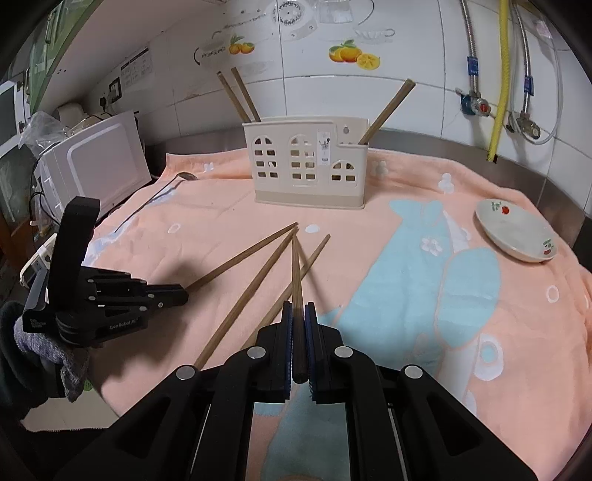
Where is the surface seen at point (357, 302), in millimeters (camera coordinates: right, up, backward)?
(62, -50, -218)

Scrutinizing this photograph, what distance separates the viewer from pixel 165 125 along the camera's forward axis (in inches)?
20.46

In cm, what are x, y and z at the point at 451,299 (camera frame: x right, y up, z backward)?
(17.1, -5.2, -20.3)

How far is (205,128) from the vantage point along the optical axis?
49.9 centimetres

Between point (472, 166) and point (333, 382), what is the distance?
1.594 feet

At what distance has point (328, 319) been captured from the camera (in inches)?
8.06

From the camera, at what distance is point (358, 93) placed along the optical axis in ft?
1.163

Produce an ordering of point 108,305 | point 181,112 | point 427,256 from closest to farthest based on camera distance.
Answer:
point 108,305, point 427,256, point 181,112

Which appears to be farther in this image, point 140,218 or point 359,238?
point 140,218

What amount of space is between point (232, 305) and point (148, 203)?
369 millimetres

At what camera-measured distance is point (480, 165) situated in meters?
0.323

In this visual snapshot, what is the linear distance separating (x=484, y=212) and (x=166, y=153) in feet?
2.599

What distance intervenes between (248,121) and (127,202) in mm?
380

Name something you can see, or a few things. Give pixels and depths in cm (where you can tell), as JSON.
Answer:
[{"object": "white microwave", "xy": [99, 158]}, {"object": "cream utensil holder", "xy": [306, 166], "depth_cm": 32.7}, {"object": "small white dish", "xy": [518, 232]}]

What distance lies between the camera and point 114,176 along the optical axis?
44.1cm

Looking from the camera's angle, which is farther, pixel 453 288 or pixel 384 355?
pixel 453 288

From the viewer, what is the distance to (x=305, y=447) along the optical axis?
116mm

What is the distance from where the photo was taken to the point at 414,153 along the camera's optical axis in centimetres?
37.4
